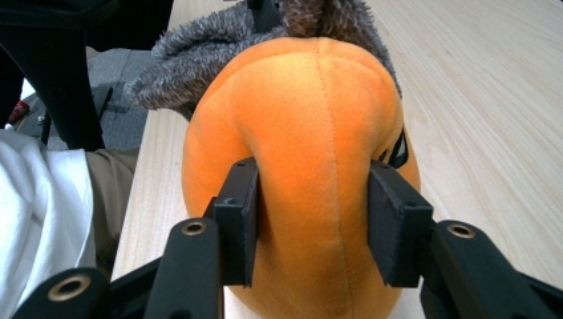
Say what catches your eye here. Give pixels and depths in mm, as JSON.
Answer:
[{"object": "grey cloth", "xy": [219, 45], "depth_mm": 148}, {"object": "plush", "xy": [312, 165], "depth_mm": 82}]

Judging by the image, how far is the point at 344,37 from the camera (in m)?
0.134

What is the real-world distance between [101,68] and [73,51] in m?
1.308

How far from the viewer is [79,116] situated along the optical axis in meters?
0.449

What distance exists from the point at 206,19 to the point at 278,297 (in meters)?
0.135

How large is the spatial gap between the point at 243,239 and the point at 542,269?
0.213 metres

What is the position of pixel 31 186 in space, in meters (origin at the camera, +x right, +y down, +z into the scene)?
(-0.235, 0.026, 0.269)

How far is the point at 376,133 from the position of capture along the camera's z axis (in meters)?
0.091

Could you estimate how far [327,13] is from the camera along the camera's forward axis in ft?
0.415

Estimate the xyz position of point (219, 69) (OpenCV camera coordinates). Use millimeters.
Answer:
(-31, -45, 144)

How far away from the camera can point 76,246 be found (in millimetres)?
264

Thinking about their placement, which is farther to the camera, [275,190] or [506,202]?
[506,202]

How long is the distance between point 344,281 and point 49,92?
49.8 centimetres

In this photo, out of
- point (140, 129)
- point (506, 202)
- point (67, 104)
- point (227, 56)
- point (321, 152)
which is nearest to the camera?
point (321, 152)

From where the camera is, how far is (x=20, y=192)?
0.826 feet

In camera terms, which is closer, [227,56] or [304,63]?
[304,63]

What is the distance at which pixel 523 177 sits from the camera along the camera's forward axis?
0.750ft

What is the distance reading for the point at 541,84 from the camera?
30.9 centimetres
